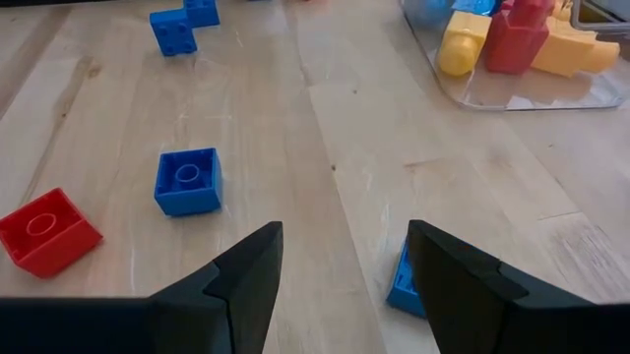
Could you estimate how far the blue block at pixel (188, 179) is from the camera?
~0.187 m.
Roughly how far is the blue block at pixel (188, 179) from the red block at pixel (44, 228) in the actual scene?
~0.074 m.
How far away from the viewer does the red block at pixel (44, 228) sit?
~0.162 m.
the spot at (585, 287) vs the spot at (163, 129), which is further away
The spot at (163, 129).
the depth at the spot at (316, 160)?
~0.215 m.
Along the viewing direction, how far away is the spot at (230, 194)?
~0.198 m.
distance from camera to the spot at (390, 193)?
~0.198 m.
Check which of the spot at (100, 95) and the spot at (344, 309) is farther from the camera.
The spot at (100, 95).
